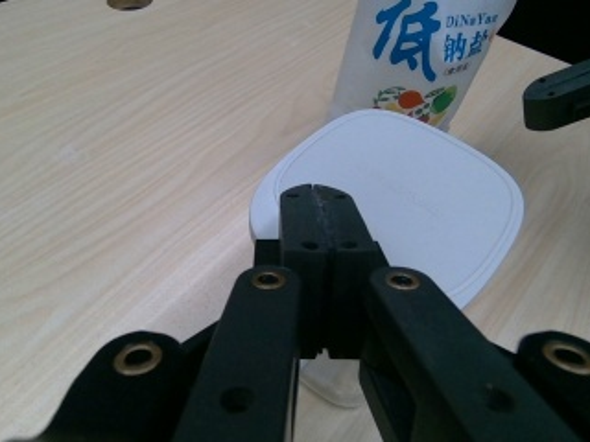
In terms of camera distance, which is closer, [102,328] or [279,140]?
[102,328]

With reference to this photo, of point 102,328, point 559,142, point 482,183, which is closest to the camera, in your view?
point 482,183

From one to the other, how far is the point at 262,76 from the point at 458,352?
13.67 inches

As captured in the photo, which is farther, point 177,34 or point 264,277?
point 177,34

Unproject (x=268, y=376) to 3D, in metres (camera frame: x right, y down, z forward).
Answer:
(-0.004, 0.021, 0.054)

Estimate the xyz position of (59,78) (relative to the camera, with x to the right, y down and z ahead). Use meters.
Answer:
(-0.204, -0.124, 0.338)

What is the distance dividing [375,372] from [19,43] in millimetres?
445

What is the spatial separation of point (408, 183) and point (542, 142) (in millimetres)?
288

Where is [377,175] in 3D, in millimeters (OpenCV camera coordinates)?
(26, -14, 127)

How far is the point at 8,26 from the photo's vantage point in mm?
383

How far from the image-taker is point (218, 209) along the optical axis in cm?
26.6

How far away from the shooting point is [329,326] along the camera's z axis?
3.37 inches

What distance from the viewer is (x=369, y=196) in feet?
0.40

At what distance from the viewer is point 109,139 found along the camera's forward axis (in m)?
0.30

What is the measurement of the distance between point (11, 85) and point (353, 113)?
0.33m

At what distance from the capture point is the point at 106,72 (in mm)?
349

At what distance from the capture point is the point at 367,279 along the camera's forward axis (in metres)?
0.08

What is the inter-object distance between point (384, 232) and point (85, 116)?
28.9 cm

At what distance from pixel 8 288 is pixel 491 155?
0.35 meters

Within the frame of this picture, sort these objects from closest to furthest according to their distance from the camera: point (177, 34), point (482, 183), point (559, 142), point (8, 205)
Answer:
point (482, 183) < point (8, 205) < point (559, 142) < point (177, 34)

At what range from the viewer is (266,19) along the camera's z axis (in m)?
0.43

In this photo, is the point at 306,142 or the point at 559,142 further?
the point at 559,142

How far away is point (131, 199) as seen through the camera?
0.866 ft
